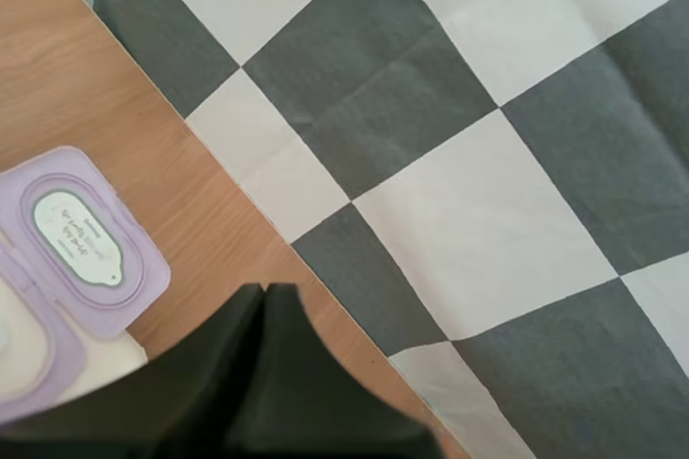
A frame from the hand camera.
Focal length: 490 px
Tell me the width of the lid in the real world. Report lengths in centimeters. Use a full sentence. The lid has a width of 6.7 centimeters.
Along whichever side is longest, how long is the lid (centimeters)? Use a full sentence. Measured along its longest side, the lid is about 10.9 centimeters.
